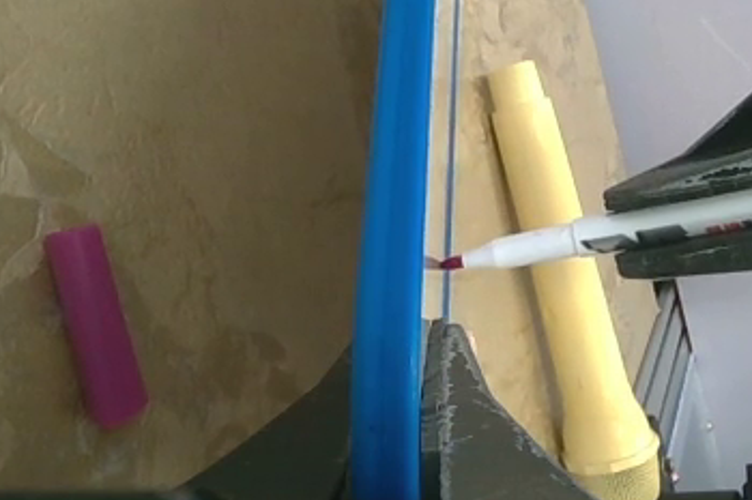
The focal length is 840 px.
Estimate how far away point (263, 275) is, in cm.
23.6
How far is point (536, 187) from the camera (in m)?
0.409
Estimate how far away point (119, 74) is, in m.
0.200
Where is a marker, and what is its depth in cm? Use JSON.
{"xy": [744, 209], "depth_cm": 19.3}
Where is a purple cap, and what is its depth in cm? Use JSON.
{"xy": [106, 357], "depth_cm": 17.4}
